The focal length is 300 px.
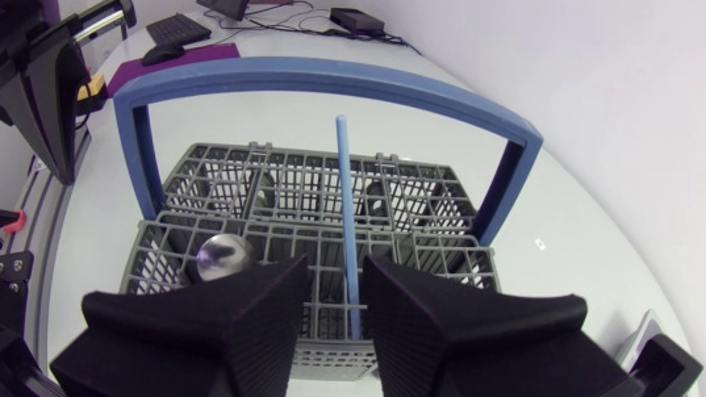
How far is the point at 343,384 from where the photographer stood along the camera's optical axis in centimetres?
21.6

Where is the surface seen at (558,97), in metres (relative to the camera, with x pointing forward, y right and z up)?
(0.514, 0.452, 0.211)

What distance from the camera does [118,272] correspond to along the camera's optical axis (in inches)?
9.32

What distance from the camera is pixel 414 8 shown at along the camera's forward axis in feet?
2.758

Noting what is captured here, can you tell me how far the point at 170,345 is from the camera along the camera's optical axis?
1.41 inches

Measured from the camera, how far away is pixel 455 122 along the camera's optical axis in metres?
0.563

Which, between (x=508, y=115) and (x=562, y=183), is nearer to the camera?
(x=508, y=115)

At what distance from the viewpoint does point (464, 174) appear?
1.463 feet

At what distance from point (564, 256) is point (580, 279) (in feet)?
0.143

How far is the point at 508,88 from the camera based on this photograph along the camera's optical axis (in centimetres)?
63.2

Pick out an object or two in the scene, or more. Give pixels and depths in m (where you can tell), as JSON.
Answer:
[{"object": "thin blue utensil", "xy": [345, 212]}, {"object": "metal spoon bowl", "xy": [222, 254], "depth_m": 0.130}]

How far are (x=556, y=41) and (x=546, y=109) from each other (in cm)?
16.0

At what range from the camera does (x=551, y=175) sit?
49.7 centimetres

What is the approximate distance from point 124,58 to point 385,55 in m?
0.802

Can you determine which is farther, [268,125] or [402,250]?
[268,125]

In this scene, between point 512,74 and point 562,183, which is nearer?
point 562,183

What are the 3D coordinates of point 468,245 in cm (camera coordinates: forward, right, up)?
(18.6, 7.6, -3.1)

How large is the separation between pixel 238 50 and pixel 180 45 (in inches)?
8.36
